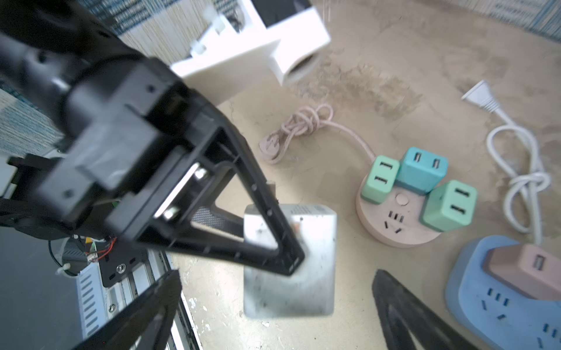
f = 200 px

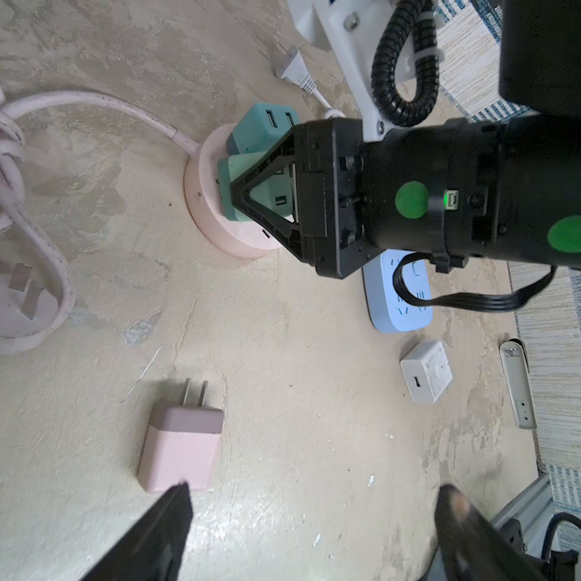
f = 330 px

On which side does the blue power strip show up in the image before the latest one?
Right.
